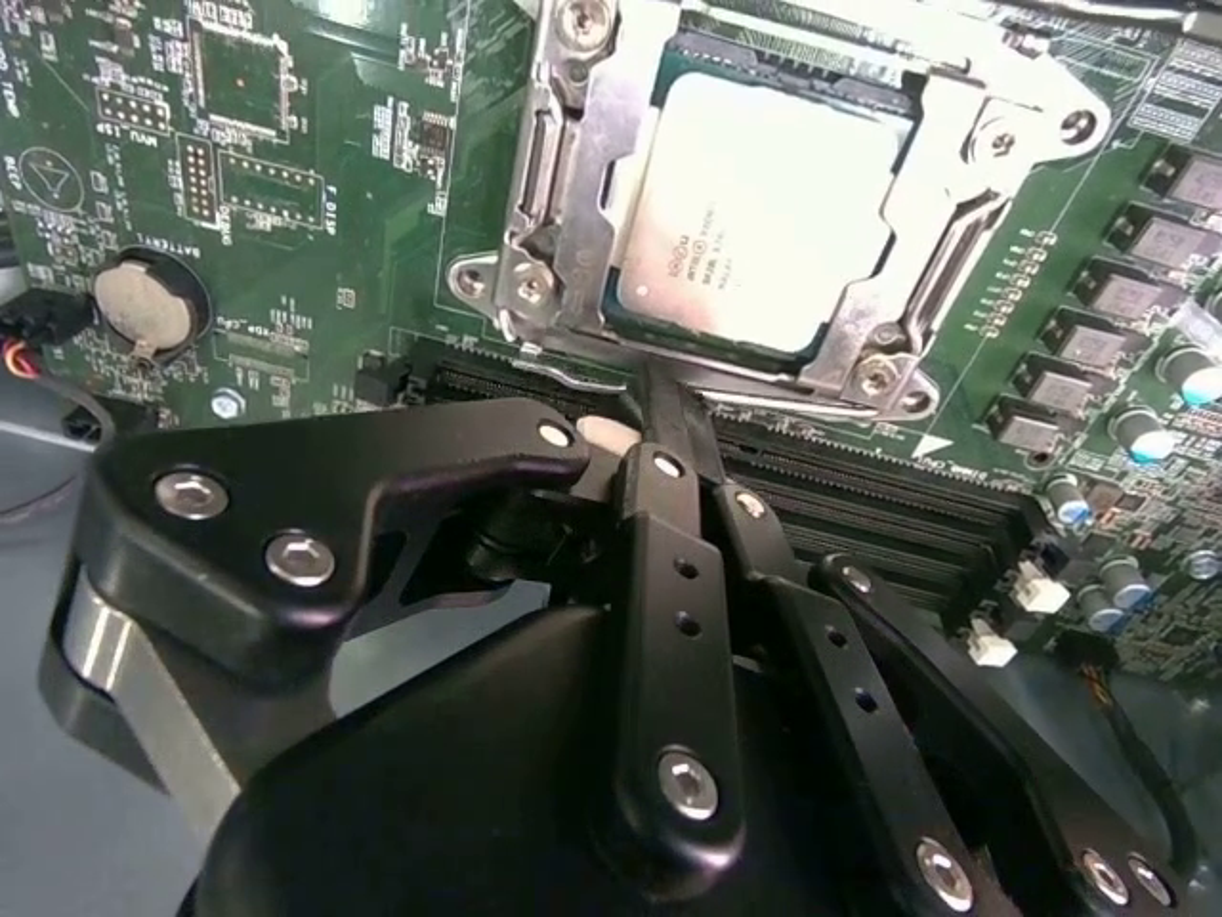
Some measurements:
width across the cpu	1.7 in.
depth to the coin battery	6.2 in.
